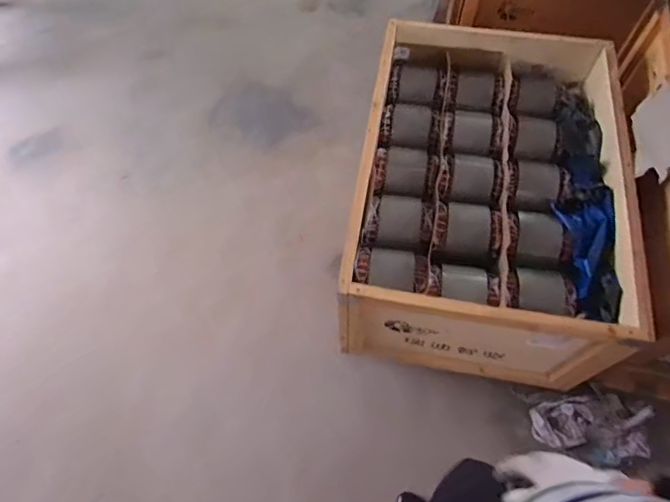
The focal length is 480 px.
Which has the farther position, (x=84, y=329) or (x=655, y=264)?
(x=84, y=329)

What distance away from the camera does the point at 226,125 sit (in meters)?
2.04

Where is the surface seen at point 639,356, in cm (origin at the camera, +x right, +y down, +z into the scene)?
(67.5, 23.5, 105.2)

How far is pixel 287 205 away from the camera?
74.11 inches

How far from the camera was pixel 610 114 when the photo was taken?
1.35 meters

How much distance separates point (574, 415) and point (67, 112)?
2.35 meters

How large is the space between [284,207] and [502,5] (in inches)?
41.25

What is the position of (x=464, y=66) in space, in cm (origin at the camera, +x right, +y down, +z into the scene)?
(40.4, -57.6, 148.8)

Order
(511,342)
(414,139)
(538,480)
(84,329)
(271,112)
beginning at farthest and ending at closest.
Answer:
(271,112) → (84,329) → (414,139) → (511,342) → (538,480)

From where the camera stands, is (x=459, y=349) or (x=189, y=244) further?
(x=189, y=244)

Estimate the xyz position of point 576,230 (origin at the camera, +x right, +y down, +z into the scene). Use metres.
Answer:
(0.606, -0.052, 1.196)

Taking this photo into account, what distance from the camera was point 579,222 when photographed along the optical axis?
1205mm

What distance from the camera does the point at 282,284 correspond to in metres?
1.74

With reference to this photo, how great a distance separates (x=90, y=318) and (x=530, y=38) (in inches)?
71.71

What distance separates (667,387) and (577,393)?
242 millimetres

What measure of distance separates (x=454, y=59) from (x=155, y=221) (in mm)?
1302

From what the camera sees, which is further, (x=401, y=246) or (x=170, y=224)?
(x=170, y=224)

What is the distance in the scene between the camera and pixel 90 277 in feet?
6.30

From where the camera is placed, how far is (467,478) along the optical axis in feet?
4.18

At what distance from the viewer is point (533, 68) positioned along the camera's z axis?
1.55 m

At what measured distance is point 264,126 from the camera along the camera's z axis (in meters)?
2.01

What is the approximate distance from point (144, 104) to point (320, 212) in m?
0.95

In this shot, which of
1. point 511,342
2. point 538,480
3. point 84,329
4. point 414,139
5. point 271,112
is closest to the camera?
point 538,480
